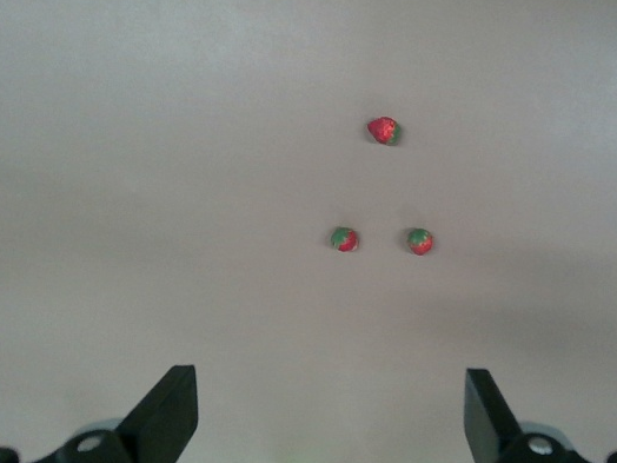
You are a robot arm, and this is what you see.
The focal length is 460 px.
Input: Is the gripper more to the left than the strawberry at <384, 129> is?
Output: Yes.
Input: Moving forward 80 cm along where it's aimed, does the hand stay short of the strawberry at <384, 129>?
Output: No.
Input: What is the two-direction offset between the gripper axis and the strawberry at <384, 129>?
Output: Right: 3.7 cm; up: 11.5 cm.
